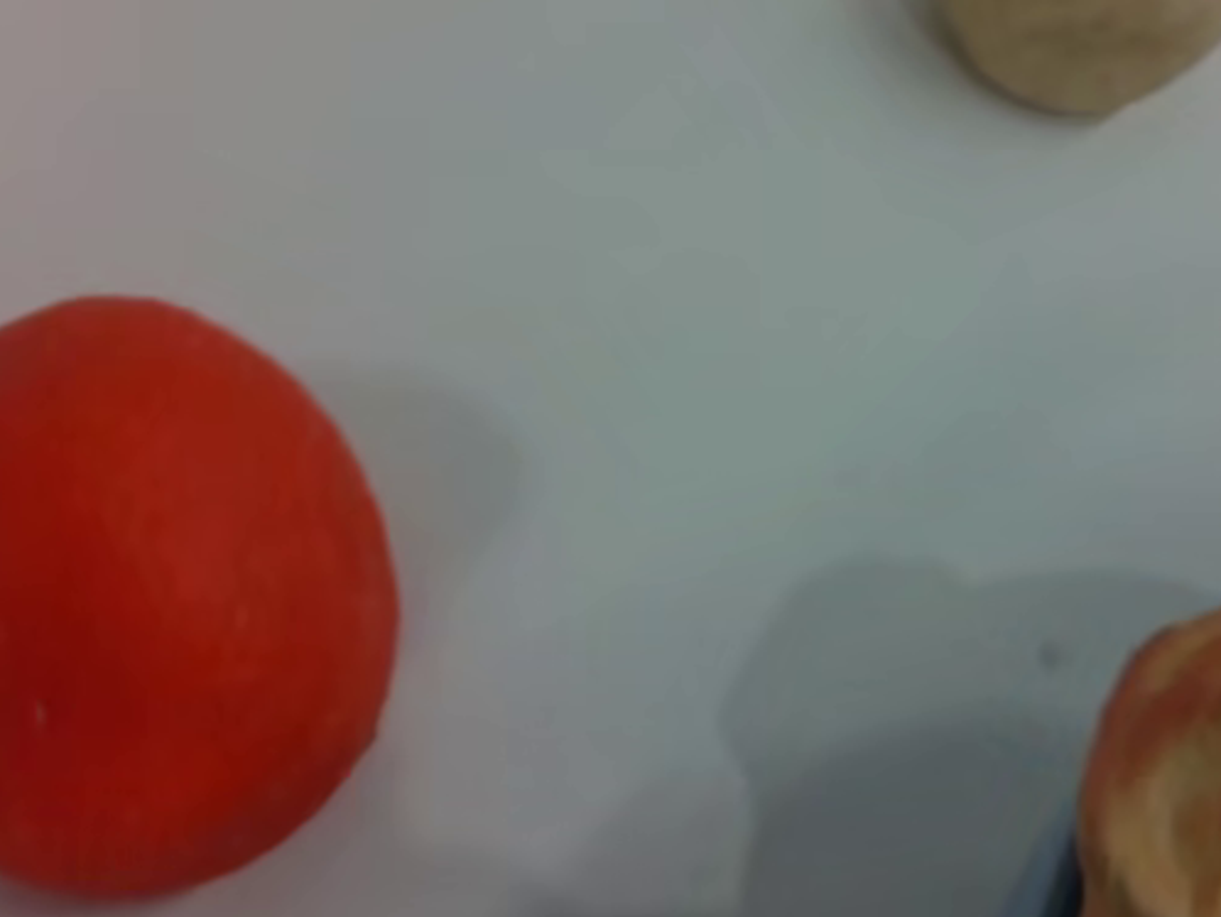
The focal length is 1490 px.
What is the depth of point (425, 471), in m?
0.261
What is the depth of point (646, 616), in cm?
25.8
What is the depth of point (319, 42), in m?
0.292
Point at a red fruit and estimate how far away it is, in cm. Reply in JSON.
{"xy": [138, 594], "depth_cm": 18.6}
